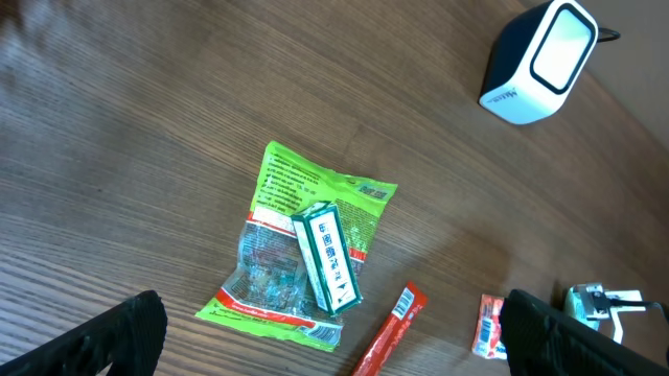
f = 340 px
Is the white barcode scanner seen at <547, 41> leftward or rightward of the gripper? Right
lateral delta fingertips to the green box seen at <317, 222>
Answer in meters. Left by 0.015m
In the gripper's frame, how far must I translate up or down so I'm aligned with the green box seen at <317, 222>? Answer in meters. Down by 0.078m
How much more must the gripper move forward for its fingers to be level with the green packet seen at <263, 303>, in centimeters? 14.0cm
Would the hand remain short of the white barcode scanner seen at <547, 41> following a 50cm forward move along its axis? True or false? False
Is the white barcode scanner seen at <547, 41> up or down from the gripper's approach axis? Up
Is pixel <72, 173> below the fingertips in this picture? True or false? False
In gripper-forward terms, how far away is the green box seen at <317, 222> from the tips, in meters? 0.172m
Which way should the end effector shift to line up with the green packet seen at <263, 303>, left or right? Left
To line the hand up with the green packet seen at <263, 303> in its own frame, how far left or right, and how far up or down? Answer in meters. Left by 0.059m / down by 0.137m
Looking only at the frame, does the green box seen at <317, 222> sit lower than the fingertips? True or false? False
